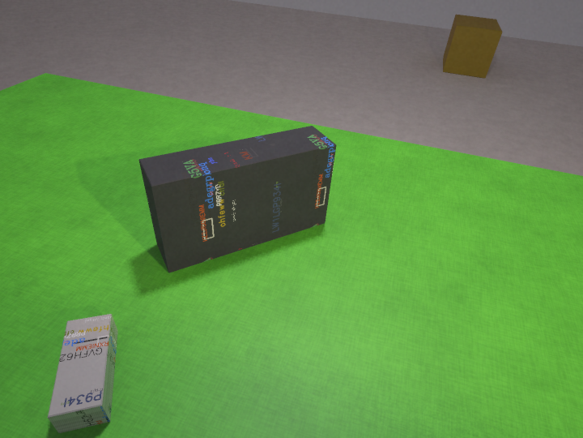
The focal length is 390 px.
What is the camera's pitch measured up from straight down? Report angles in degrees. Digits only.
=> 51
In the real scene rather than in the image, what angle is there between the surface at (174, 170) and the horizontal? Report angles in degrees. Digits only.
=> 0
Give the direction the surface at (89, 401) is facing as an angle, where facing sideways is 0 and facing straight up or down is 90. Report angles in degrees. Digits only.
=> 90
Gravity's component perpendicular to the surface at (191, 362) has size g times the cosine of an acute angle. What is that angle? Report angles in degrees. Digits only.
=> 0
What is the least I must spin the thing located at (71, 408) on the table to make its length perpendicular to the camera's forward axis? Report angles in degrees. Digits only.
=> 75
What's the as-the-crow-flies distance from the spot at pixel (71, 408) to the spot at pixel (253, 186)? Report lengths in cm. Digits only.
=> 25
